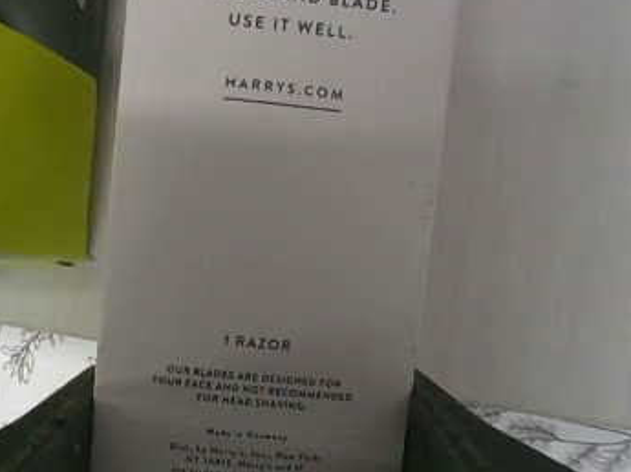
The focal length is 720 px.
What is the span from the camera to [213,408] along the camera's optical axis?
11.8 centimetres

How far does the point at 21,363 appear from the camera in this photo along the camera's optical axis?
0.245m

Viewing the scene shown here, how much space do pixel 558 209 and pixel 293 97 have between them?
0.235ft

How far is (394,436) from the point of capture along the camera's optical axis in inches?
4.81

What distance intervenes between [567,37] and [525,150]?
0.084 ft

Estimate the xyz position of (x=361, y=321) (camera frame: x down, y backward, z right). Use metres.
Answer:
(0.014, -0.121, 0.008)

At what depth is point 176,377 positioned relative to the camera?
11.8 centimetres

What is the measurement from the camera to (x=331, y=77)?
11.9 centimetres

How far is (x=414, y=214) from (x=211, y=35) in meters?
0.044

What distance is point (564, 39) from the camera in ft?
0.533

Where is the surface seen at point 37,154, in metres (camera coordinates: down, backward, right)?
(-0.017, -0.145, -0.057)

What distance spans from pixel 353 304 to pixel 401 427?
2.3 centimetres

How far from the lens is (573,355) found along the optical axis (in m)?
0.157

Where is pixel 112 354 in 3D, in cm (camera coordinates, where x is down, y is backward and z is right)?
(2.0, -11.7, -3.4)

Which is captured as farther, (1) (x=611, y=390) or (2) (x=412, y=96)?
(1) (x=611, y=390)

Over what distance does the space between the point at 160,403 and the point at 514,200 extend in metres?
0.089

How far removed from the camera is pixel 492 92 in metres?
0.163

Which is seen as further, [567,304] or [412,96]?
[567,304]

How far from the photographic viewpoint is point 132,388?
4.61 inches

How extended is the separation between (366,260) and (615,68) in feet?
0.258
